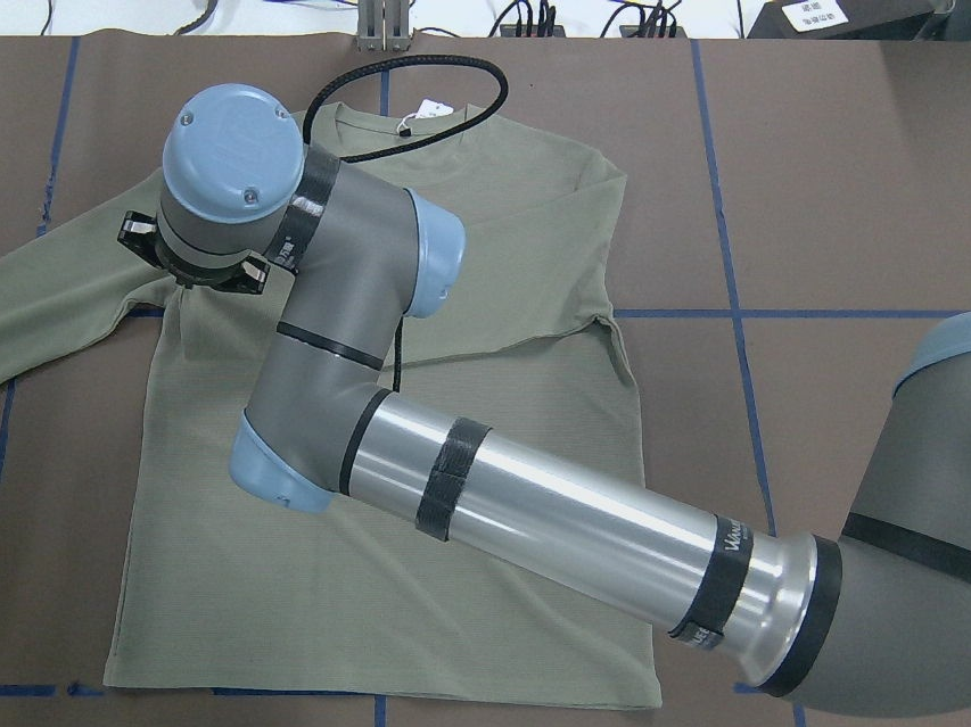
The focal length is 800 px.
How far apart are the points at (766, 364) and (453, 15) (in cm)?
70.6
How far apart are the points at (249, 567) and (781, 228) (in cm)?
72.1
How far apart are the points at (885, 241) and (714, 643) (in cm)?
70.0
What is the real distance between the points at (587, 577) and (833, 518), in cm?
49.2
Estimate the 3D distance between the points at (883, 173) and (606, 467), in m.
0.534
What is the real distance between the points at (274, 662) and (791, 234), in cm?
75.5
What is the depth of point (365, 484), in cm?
49.6
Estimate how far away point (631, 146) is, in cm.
98.3
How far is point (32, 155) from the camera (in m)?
0.974
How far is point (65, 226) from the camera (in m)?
0.930
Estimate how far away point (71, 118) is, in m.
0.983
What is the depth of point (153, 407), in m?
0.849
